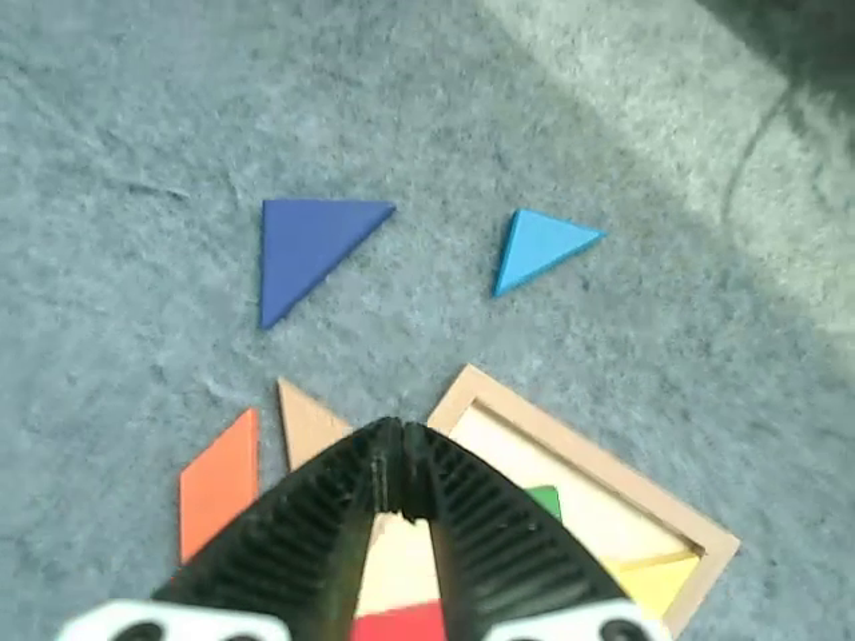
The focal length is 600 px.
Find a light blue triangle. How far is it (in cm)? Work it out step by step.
Location: (537, 247)
Opposite edges: (518, 209), (550, 268)
Apparent size = √((550 − 518)² + (268 − 209)²) = 67 px
Actual size ≈ 2.4 cm
Distance = focal length × actual size / apparent size = 600 × 2.4 / 67 = 21.5 cm
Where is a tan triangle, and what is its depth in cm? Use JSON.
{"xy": [309, 421], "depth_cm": 21.3}
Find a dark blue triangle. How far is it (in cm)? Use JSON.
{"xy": [310, 247], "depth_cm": 21.4}
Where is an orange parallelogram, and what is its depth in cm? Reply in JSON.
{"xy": [217, 482], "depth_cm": 21.1}
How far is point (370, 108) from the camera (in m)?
0.23
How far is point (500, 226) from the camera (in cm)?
22.6
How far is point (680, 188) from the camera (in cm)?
23.1
